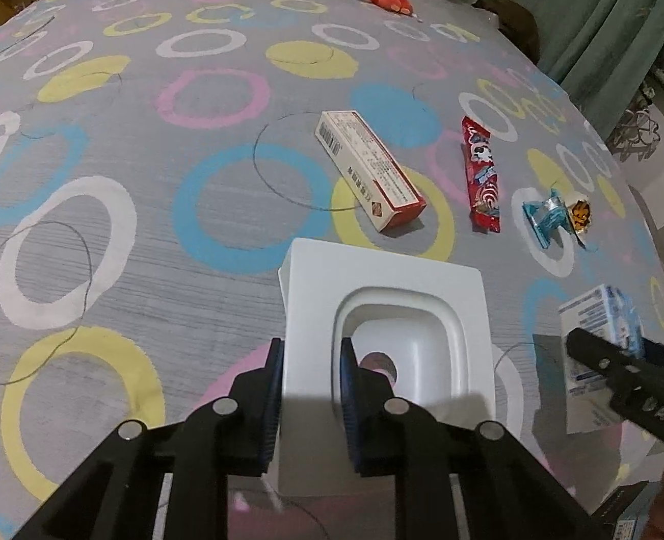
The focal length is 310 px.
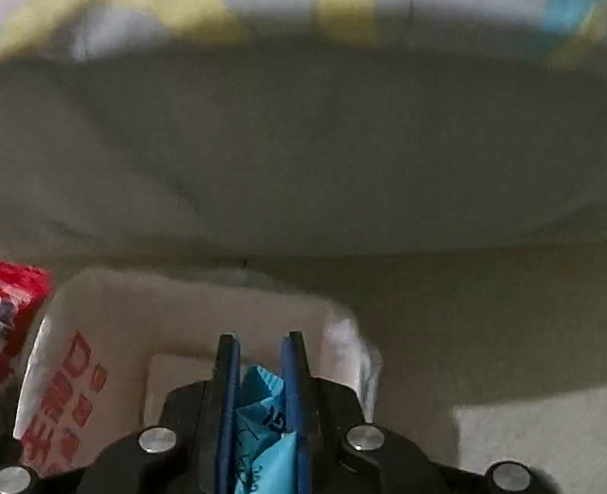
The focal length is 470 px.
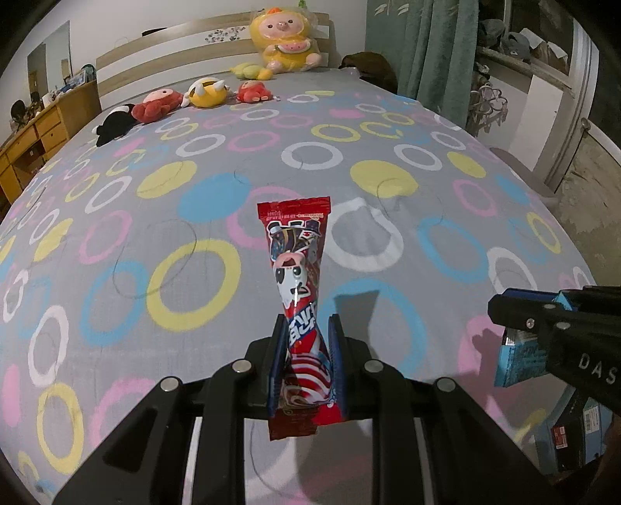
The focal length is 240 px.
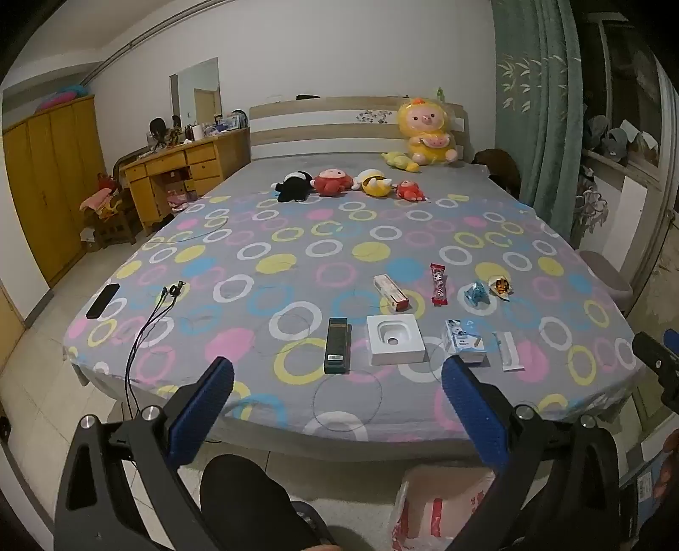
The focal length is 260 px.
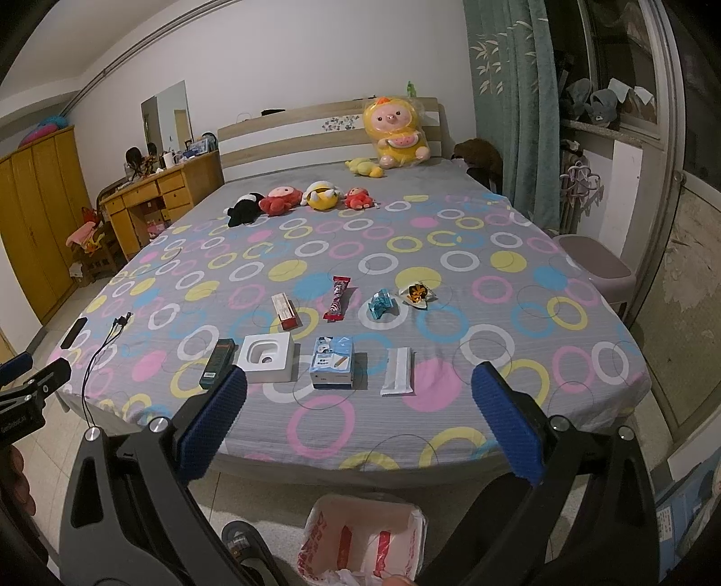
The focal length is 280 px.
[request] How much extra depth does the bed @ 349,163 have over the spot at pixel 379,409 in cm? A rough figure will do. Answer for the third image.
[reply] 30 centimeters
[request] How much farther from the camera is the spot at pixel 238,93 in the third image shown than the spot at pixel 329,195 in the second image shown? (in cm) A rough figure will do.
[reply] 38 centimeters
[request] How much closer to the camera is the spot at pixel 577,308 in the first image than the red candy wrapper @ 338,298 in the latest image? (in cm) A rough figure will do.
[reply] 43 centimeters
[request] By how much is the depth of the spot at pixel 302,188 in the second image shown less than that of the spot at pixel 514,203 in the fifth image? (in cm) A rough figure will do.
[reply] 101 centimeters
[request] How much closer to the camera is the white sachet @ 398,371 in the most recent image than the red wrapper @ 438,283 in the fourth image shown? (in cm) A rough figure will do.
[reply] 14 centimeters
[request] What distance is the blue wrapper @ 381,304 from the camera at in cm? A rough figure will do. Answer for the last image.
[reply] 55 centimeters
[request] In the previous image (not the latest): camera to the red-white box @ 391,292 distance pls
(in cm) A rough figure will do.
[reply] 55 centimeters
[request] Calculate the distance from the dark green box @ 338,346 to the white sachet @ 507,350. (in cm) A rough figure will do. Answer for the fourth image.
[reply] 33 centimeters
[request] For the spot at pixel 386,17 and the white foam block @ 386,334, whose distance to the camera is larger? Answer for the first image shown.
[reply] the spot at pixel 386,17
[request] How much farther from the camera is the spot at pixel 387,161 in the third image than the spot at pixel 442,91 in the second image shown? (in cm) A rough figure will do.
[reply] 21 centimeters
